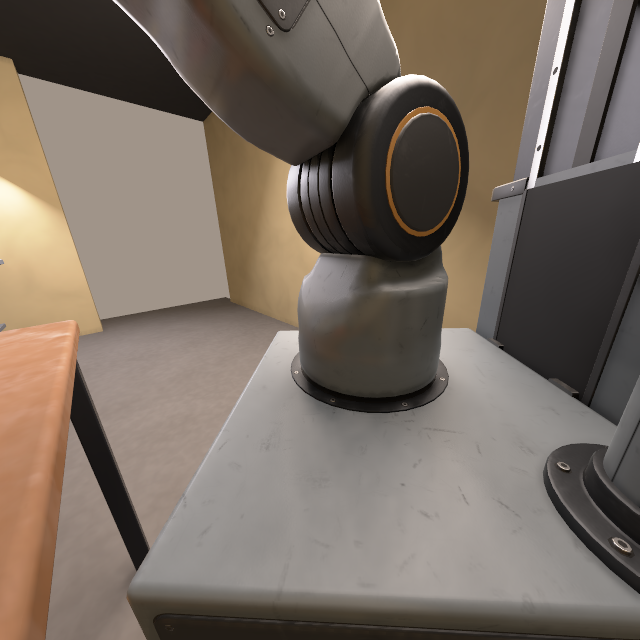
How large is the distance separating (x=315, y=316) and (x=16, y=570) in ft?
0.71

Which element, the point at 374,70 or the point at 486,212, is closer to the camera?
the point at 374,70

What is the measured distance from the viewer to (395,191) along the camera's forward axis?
6.19 inches

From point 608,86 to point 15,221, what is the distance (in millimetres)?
3726

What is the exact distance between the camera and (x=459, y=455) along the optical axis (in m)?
0.15

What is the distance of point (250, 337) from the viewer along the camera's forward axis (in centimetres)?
249.0

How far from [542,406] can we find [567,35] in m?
0.32

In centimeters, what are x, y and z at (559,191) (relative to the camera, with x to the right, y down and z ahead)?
(21.5, -11.5, 22.0)

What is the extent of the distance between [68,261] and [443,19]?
3563mm

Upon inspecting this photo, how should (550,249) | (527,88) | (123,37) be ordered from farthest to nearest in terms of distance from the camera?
(123,37) → (527,88) → (550,249)

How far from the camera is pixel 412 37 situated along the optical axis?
50.38 inches

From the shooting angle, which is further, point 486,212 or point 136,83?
point 136,83

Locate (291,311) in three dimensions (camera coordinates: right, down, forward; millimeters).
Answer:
(-319, -95, 2745)

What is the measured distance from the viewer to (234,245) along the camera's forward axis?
3423 millimetres

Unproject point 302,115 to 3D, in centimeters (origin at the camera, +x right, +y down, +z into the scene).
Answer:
(-1.0, -11.8, 14.2)

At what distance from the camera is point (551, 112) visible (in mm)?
228

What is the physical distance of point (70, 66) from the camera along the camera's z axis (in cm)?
216.8

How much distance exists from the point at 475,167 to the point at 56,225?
141.36 inches

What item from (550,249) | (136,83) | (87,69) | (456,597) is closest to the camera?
(456,597)

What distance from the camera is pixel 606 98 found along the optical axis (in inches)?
7.23

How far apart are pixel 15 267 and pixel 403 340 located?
3.65m

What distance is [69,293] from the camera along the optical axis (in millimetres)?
2583

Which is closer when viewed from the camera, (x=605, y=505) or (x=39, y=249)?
(x=605, y=505)
